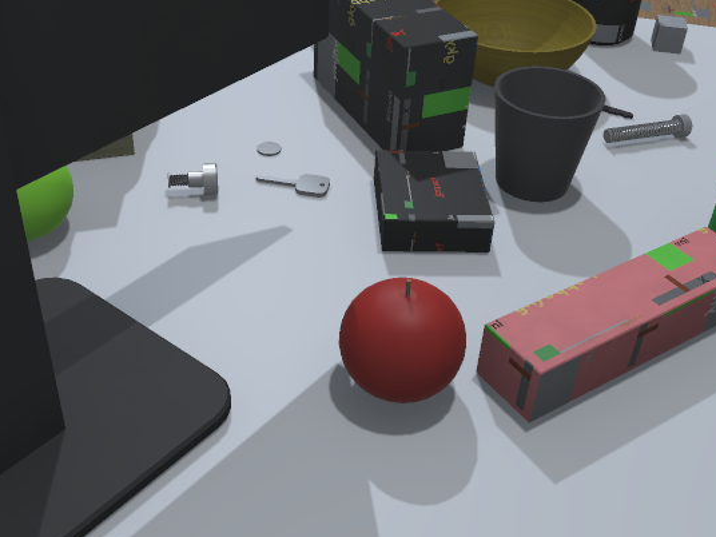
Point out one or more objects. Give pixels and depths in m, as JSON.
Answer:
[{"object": "box", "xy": [615, 321], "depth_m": 0.538}, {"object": "bowl", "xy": [520, 27], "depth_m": 0.892}, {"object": "bolt", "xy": [651, 130], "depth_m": 0.770}]

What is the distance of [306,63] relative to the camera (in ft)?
2.818

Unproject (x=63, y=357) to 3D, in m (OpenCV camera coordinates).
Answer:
(-0.167, 0.050, 0.533)

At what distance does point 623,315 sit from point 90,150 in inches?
12.08

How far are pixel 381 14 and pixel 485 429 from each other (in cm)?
34.8

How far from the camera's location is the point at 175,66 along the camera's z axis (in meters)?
0.483

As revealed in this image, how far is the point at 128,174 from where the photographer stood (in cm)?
70.1

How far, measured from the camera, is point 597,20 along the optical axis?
2.955 feet

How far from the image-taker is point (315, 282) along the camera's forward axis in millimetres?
613

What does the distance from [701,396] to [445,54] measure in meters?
0.304

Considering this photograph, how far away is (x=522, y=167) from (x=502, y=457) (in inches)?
9.85

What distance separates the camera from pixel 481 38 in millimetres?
890

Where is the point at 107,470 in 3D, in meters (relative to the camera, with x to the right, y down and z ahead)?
(-0.126, 0.102, 0.472)

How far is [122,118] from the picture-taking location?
18.42 inches

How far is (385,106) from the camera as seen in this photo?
72.3cm
